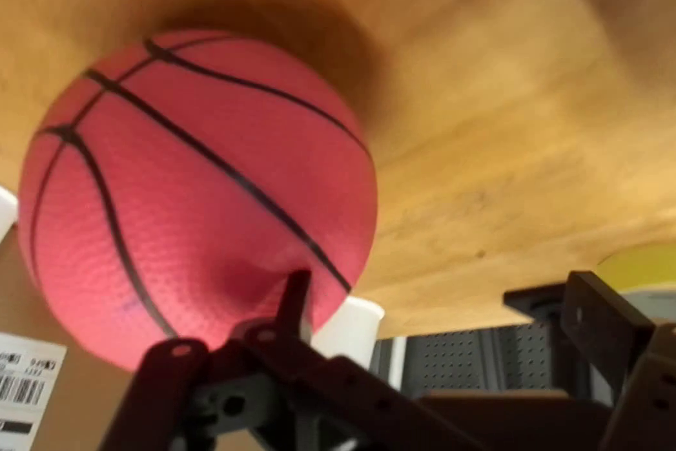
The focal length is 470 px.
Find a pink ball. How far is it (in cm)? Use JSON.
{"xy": [200, 179], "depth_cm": 13.2}
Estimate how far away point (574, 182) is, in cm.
22.4
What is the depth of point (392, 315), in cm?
47.1
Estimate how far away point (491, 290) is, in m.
0.370
